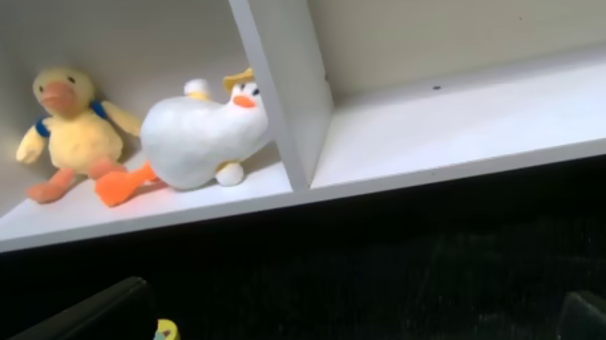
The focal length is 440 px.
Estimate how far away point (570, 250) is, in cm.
32.9
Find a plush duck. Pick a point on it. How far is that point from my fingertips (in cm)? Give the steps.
Where the fingertips would meet: at (363, 290), depth ≈ 9.9 cm
Plush duck: at (81, 138), depth ≈ 42.0 cm
Ahead = object depth - fingertip depth = 42.0 - 9.9 = 32.1 cm
Right of the fingertips ≈ -27.2 cm
Down from the fingertips ≈ -4.8 cm
Straight-line distance = √(ahead² + right² + down²) = √(32.1² + (-27.2)² + (-4.8)²) = 42.3 cm
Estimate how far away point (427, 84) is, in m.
0.469
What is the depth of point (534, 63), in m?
0.454
